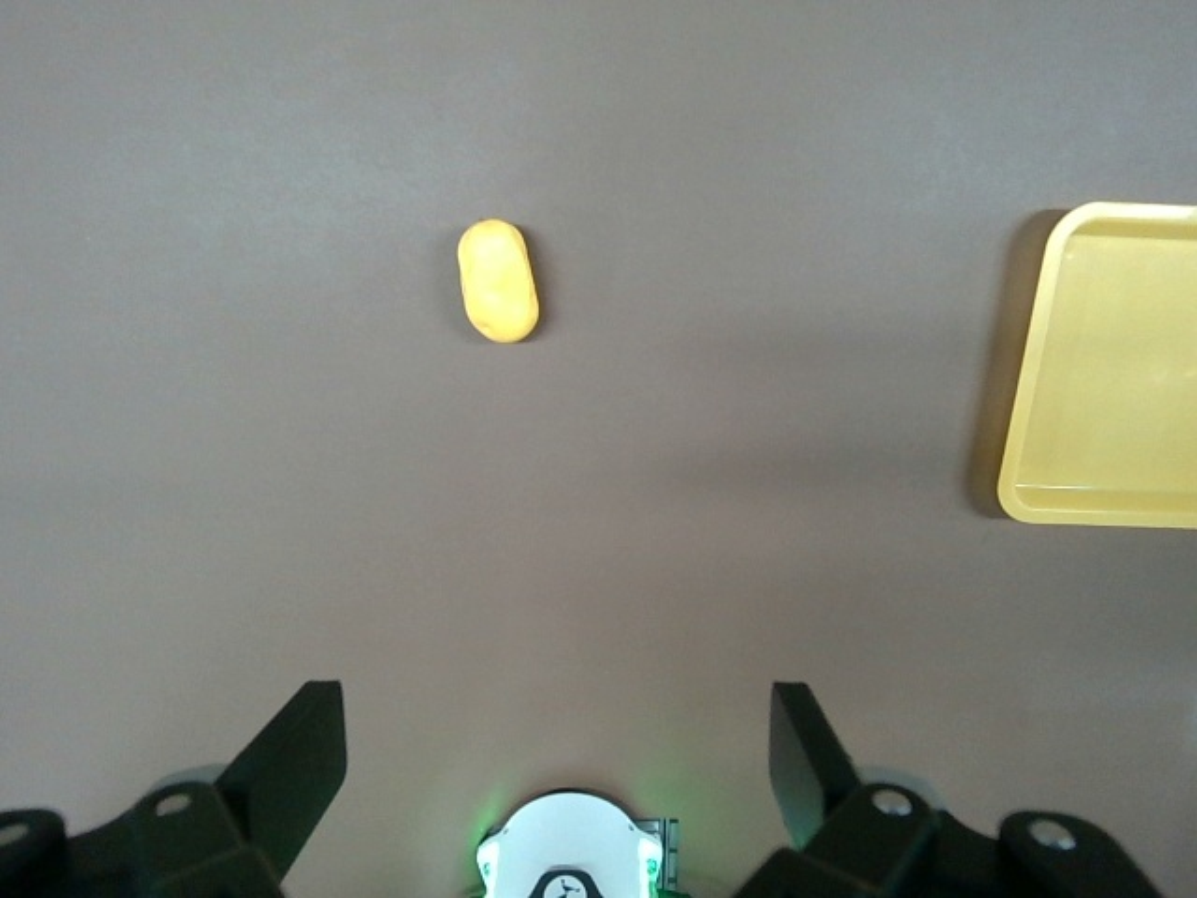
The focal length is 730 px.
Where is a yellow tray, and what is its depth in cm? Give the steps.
Location: (1104, 421)
Opposite edges: (1097, 202), (1097, 522)
Apparent size = 522 − 202 = 320 px
Actual size ≈ 26.2 cm
Depth = focal length × actual size ÷ apparent size = 730 × 26.2 ÷ 320 = 59.8 cm
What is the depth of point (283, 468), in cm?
61.5
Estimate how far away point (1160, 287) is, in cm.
58.5
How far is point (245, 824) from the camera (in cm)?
11.2
